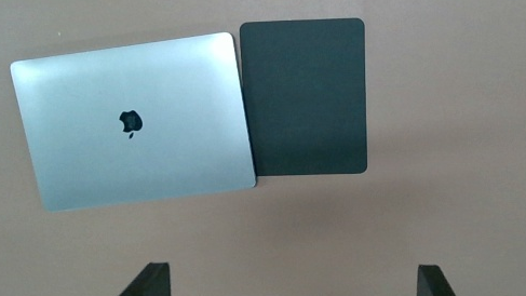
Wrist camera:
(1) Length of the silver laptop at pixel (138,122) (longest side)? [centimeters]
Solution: around 30.0 cm
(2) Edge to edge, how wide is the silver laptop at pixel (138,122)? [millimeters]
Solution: around 207 mm
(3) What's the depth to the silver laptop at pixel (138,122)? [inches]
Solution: around 21.9 in
